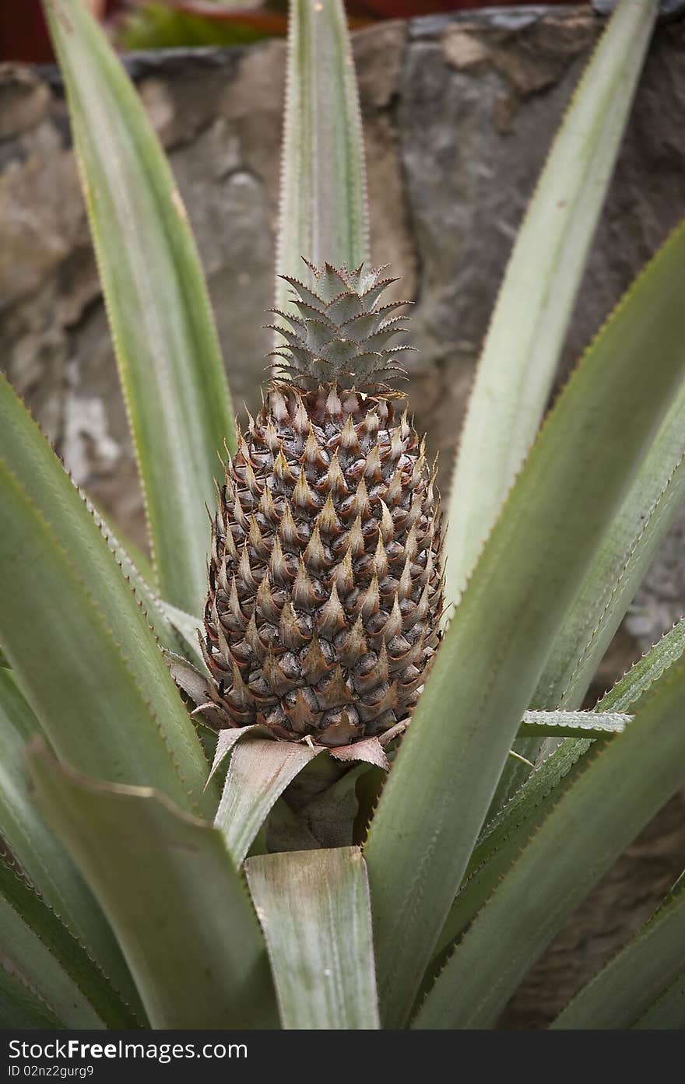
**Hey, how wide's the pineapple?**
10.8 cm

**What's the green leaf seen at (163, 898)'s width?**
5.4 cm

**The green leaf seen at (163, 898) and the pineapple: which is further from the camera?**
The pineapple

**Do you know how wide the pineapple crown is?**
7.0 cm

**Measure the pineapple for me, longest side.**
22.7 cm

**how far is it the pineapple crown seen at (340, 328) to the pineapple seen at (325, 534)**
10.0 cm

